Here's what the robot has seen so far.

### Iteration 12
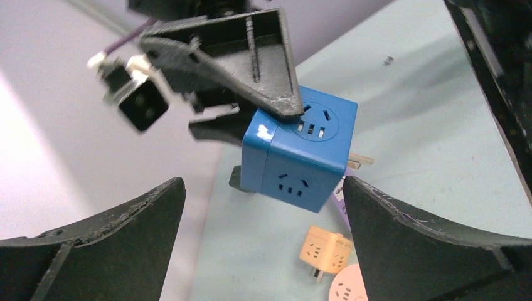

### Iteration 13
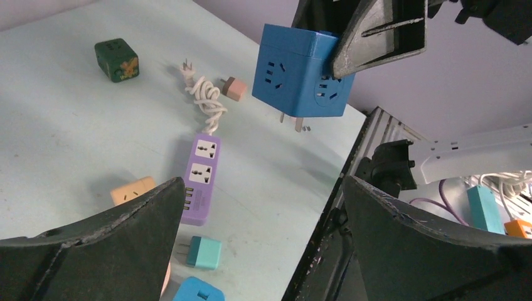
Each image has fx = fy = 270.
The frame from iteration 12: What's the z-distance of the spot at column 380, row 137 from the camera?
0.482 meters.

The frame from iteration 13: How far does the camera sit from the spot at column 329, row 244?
0.488 meters.

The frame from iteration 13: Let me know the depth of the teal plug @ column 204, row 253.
0.389 meters.

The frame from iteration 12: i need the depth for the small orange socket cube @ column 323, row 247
0.402 meters.

